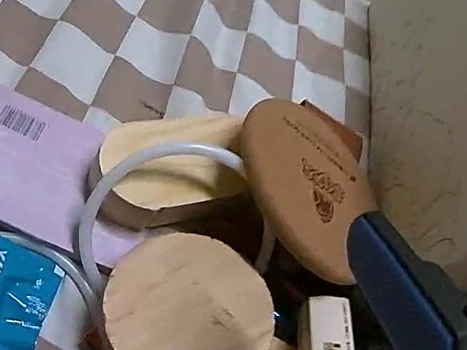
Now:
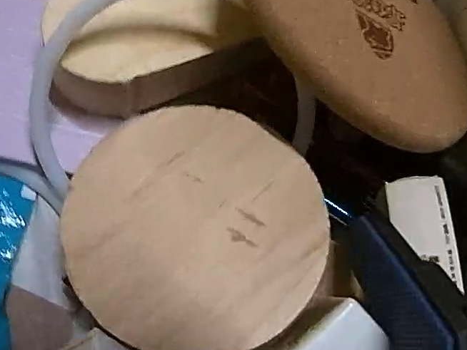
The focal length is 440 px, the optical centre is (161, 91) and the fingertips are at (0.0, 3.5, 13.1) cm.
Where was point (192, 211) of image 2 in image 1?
[189, 302]
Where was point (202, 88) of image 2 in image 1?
[195, 219]
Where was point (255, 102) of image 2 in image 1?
[230, 234]
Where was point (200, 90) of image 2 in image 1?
[194, 220]
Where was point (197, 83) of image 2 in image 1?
[193, 214]
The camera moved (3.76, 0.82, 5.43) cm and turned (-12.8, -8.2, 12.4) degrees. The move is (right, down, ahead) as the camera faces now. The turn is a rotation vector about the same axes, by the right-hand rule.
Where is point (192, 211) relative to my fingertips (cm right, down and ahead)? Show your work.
Same point in image 1: (189, 302)
Lens distortion: too large to triangulate
Estimated depth ≈ 10.2 cm
Right of the camera = (x - centre x) · depth / focal length = (192 - 161) · 10.2 / 440 = 0.7 cm
Down from the camera = (y - centre y) · depth / focal length = (211 - 91) · 10.2 / 440 = 2.8 cm
Offset = (right, down, depth) - fingertips = (0.7, 2.8, 10.2) - (0.0, 3.5, 13.1) = (0.7, -0.7, -2.9) cm
Would closing now pinch that exact spot? maybe
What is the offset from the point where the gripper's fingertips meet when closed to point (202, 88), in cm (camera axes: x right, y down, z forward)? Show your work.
Same point in image 1: (195, 219)
Lens distortion: small
Corrected for the turn = (195, 219) rotated by (12.8, 8.2, -12.4) degrees = (273, 103)
Parallax in x = 273 - 202 = 71 px
Pixels from centre = 273 - 161 = 112 px
Depth = (focal length · move right - pixels from centre · move ahead) / parallax = (440 · 3.76 - 112 · 5.43) / 71 = (1654.4 - 608.16) / 71 = 1046.24 / 71 = 14.7 cm
Right of the camera = (x - centre x) · depth / focal length = (202 - 161) · 14.7 / 440 = 1.4 cm
Down from the camera = (y - centre y) · depth / focal length = (88 - 91) · 14.7 / 440 = -0.1 cm
Offset = (right, down, depth) - fingertips = (1.4, -0.1, 14.7) - (0.0, 3.5, 13.1) = (1.4, -3.6, 1.6) cm
Would closing now pinch that exact spot? no
